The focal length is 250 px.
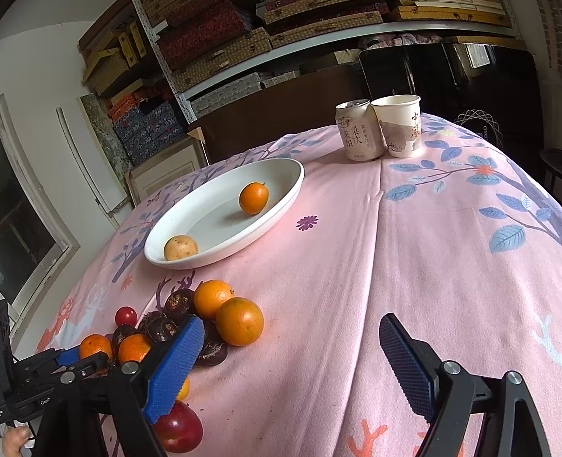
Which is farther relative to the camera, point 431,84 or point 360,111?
point 431,84

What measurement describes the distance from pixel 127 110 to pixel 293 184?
1570mm

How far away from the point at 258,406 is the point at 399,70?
113.6 centimetres

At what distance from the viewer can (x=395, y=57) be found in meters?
0.764

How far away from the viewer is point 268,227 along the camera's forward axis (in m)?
0.264

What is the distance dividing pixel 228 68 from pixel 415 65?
1826mm

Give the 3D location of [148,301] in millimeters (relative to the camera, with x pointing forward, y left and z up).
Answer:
(274, 170, -89)

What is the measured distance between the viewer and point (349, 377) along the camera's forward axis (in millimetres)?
126

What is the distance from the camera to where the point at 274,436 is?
0.360 ft

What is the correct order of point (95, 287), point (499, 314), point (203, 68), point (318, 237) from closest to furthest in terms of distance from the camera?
point (499, 314) < point (318, 237) < point (95, 287) < point (203, 68)

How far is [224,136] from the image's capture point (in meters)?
1.206

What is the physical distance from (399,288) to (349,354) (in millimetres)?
62

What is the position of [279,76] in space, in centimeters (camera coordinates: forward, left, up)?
(105.6, 1.4, 74.8)

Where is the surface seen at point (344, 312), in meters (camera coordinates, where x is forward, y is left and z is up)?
(0.168, -0.046, -0.060)

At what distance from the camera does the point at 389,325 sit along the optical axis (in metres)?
0.088

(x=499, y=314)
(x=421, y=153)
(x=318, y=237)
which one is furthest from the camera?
(x=421, y=153)

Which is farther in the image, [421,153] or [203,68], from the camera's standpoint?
[203,68]

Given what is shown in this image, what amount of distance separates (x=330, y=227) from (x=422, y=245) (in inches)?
3.92

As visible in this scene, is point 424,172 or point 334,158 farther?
point 334,158

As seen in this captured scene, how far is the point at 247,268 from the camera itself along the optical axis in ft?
0.838

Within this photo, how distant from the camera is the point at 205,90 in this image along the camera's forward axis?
1.153 m

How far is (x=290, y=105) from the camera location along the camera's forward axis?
1.067 m

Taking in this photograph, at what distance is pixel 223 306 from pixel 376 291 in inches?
4.49
